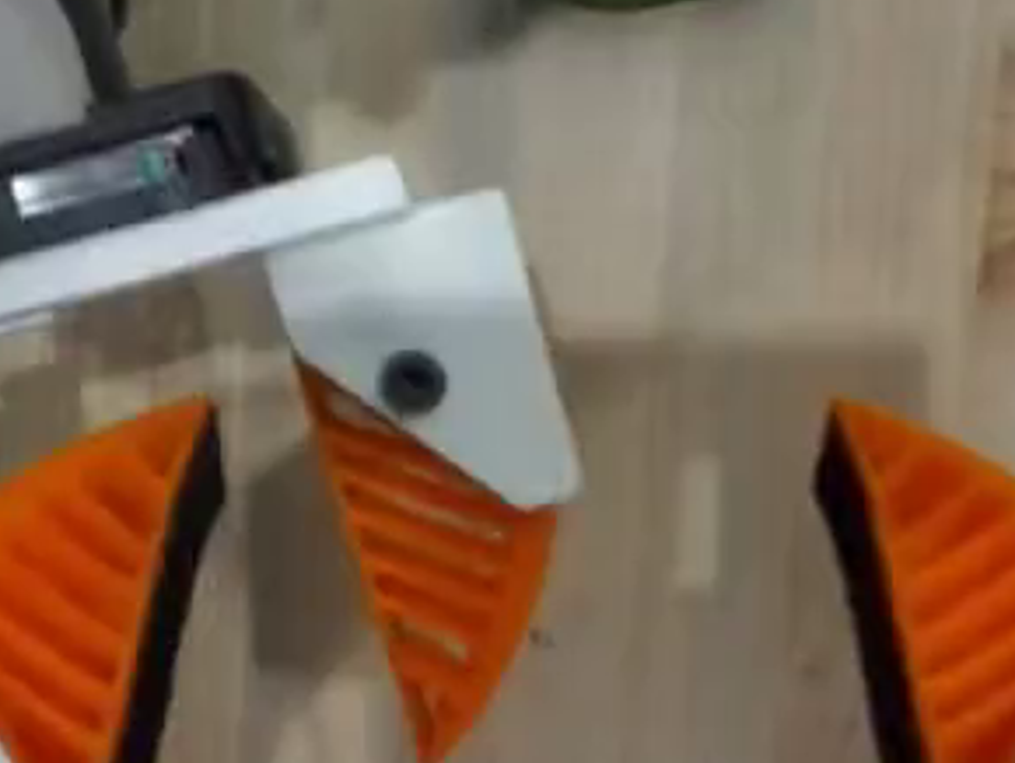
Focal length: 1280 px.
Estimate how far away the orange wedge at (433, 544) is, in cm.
22.5
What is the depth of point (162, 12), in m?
0.383
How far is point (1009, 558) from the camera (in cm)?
14.9
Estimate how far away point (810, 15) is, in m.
0.374
